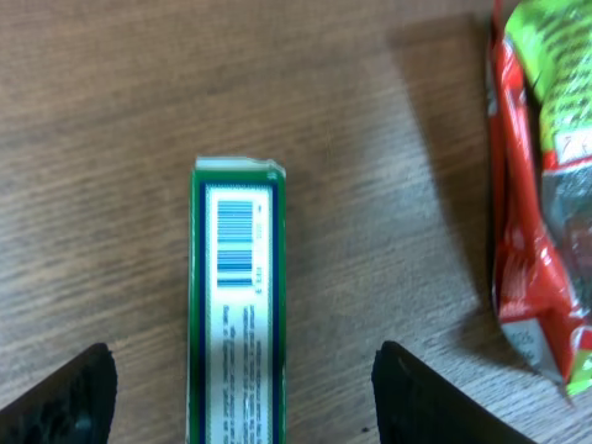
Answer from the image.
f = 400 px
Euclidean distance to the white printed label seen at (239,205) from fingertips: 4.0 cm.
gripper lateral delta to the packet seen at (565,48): Right: 11.2 cm.
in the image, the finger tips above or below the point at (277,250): Below.
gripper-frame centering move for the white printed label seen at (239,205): Left: 0.1 cm, then up: 3.0 cm.
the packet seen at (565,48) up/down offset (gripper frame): Up: 6.6 cm.
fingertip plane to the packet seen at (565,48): 8.1 cm.
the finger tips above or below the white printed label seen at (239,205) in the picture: Below.
